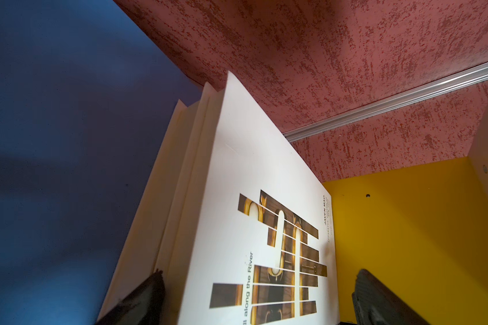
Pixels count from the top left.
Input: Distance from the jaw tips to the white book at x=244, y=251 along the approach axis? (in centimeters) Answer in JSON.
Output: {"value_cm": 2.8}
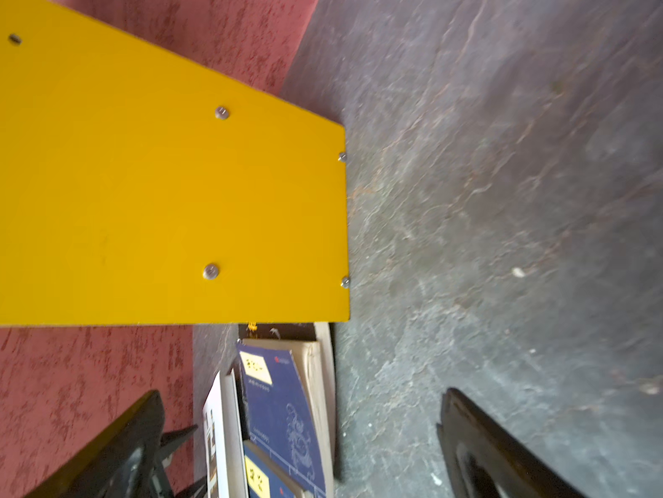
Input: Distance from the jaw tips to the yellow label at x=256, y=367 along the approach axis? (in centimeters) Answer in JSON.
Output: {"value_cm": 19.5}
